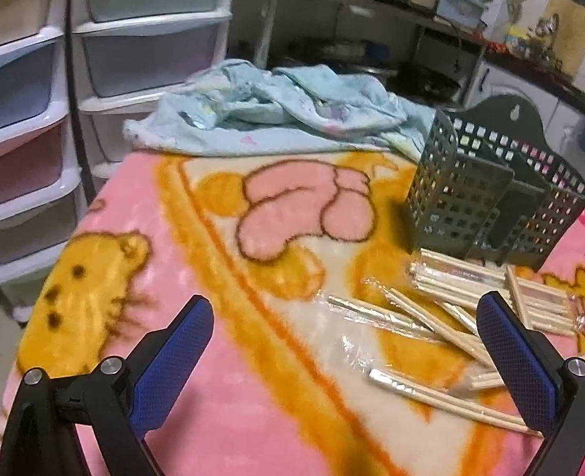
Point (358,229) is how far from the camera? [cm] 30.2
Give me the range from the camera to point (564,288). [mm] 273
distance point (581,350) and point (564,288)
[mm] 90
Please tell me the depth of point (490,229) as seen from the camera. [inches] 10.4
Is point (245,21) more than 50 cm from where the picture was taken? Yep.
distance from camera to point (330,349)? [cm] 20.8
